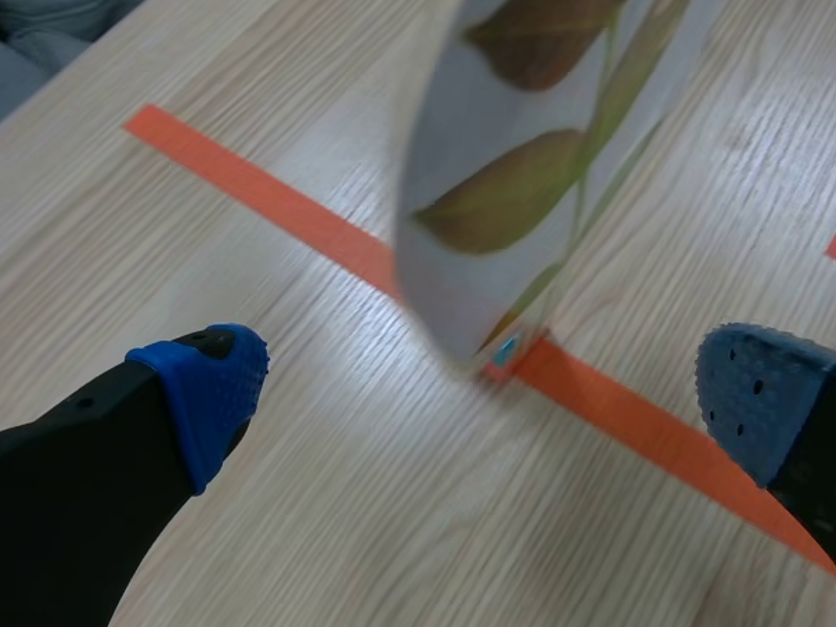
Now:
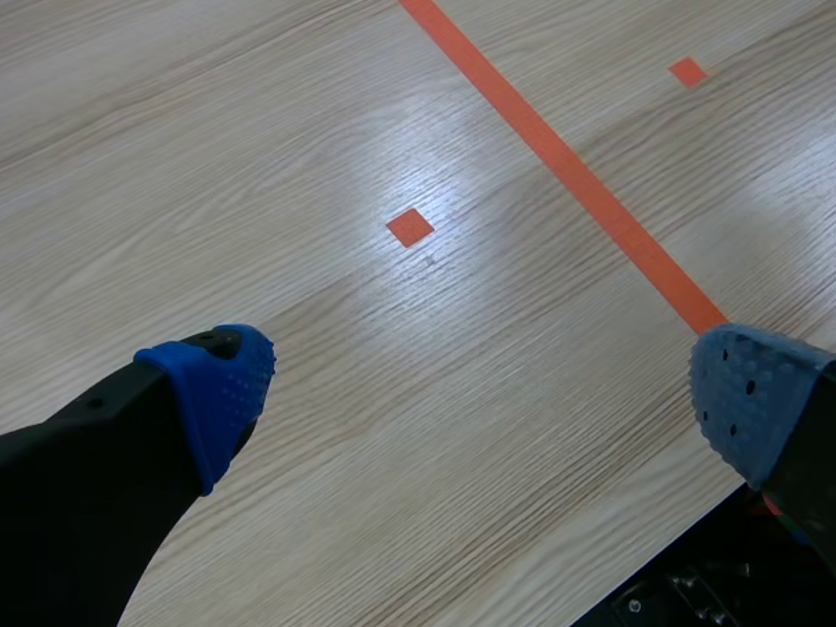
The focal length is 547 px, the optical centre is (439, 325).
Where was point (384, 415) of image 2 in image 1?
out of view
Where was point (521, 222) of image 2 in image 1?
out of view
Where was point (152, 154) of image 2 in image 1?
out of view
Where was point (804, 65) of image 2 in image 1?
out of view
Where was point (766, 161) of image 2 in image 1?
out of view
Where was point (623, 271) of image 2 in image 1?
out of view
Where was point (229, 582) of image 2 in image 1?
out of view
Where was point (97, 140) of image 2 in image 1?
out of view
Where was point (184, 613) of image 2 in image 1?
out of view
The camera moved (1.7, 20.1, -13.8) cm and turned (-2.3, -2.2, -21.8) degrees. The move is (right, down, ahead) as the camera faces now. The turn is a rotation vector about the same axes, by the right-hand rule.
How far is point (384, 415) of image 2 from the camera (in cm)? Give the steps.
Same point in image 1: out of view, so can't triangulate
Depth by eye ≈ 26.8 cm
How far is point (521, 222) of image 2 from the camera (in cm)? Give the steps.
Same point in image 1: out of view, so can't triangulate
Depth by eye ≈ 30.1 cm
